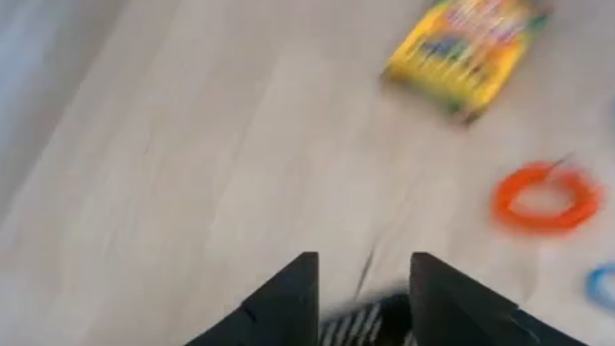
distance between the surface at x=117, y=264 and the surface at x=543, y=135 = 27.5 cm
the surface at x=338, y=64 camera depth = 30.9 cm
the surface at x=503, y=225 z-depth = 24.2 cm
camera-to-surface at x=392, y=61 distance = 29.3 cm
